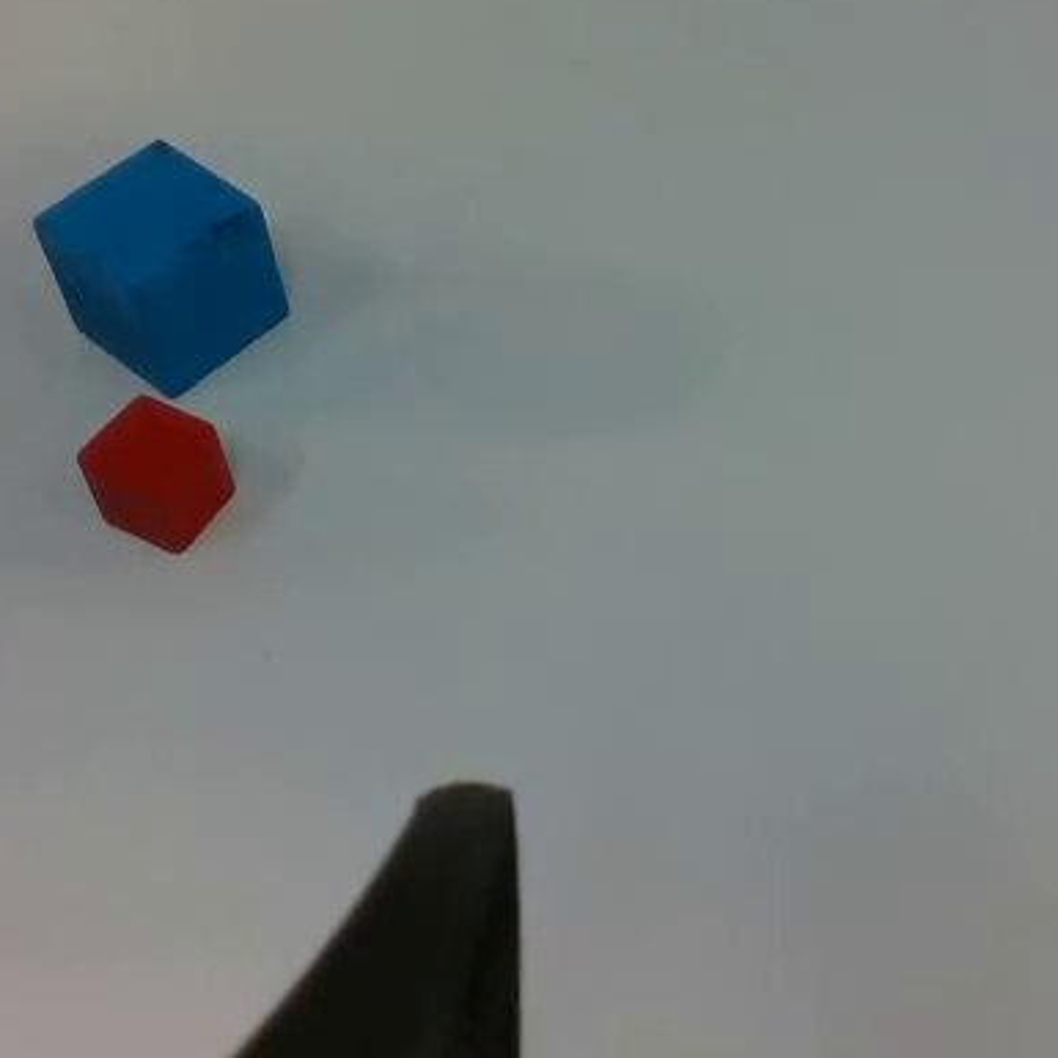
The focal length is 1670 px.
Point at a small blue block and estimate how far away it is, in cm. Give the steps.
Position in the image: (160, 254)
Opposite edges: (108, 172), (227, 357)
Apparent size = sqrt((227 - 108)^2 + (357 - 172)^2) = 220 px
True size: about 6.6 cm
Depth = focal length * true size / apparent size = 1670 * 6.6 / 220 = 50.1 cm
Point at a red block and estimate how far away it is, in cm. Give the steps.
Position in the image: (155, 465)
Opposite edges: (109, 424), (206, 521)
Apparent size = sqrt((206 - 109)^2 + (521 - 424)^2) = 137 px
True size: about 3.9 cm
Depth = focal length * true size / apparent size = 1670 * 3.9 / 137 = 47.5 cm
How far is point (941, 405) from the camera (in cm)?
50.8
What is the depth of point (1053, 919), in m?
0.402
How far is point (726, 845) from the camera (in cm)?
41.8
